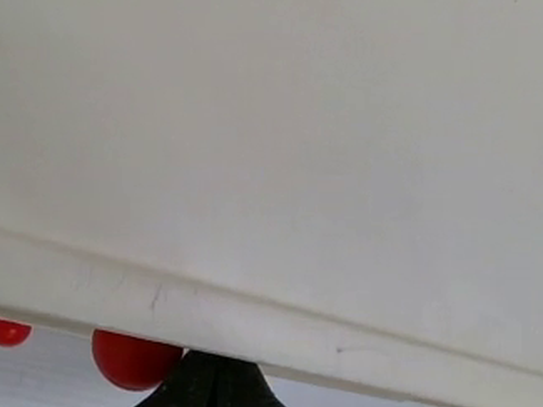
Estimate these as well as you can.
Say how much deeper pixel (428, 276) sits than pixel (104, 189). Use inches. Round it.
Answer:
1 inch
Say how much deeper the red knob at (134, 357) sits than pixel (184, 144). Use inches. Round it.
Answer:
1 inch
Say how much deeper pixel (410, 134) sits than pixel (142, 152). Use inches. Round it.
Answer:
1 inch
Say how much deeper pixel (24, 346) sits than pixel (522, 256). Use inches. Round it.
Answer:
7 inches
Next, the distance between pixel (104, 189) and the red knob at (134, 357). Use inches. Round it.
Answer:
2 inches
I'm wondering how far pixel (142, 152) is from pixel (428, 276). Use inches. Round it.
Answer:
2 inches
I'm wondering how far pixel (410, 134) is from pixel (24, 346). Use inches. Round it.
Answer:
10 inches
